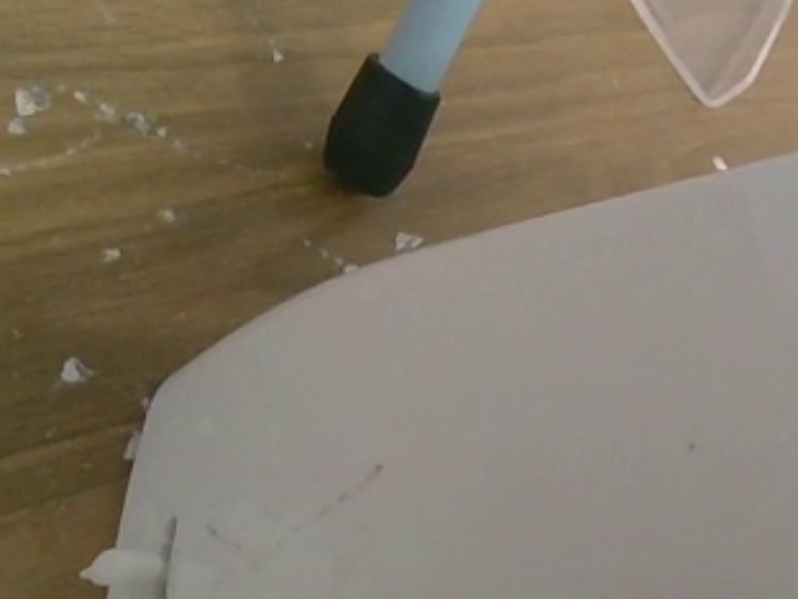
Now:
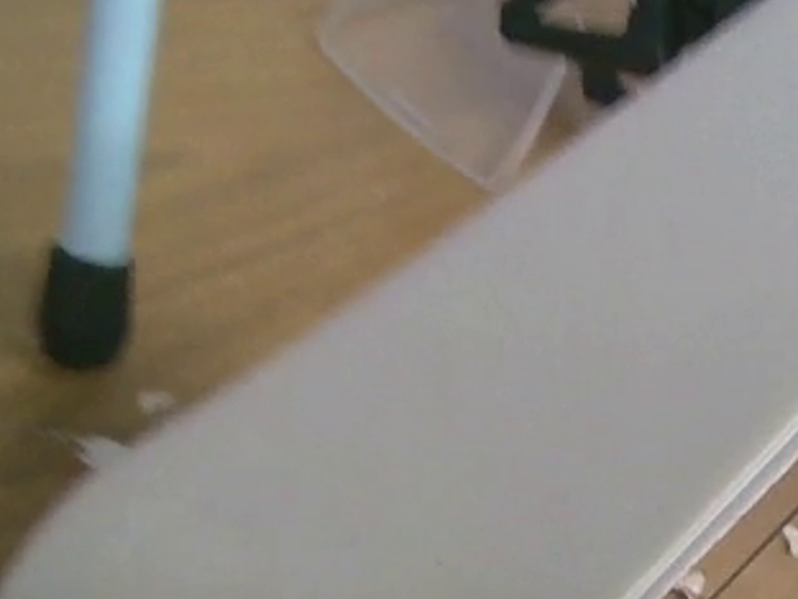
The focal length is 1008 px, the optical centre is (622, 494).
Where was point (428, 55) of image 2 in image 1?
out of view
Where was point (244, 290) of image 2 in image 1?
[493, 147]
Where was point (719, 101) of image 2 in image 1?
moved
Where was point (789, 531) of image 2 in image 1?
out of view
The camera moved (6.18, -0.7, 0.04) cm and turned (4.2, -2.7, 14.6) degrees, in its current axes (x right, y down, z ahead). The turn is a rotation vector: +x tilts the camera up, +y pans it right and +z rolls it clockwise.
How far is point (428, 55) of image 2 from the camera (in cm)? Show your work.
Match in image 1: out of view, so can't triangulate
Estimated depth ≈ 38.1 cm
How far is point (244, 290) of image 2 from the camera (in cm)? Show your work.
Match in image 1: (493, 147)
Lens distortion: small
Without the rotation = (493, 147) rotated by (-4.2, 2.7, -14.6) degrees = (471, 265)
Shift in x = 471 − 244 = 227 px
Pixels from centre = 471 − 622 = -151 px
Depth = (focal length × move right − pixels from centre × move ahead) / shift = (1008 × 6.18 − (-151) × 0.04) / 227 = (6229.44 − (-6.04)) / 227 = 6235.48 / 227 = 27.5 cm
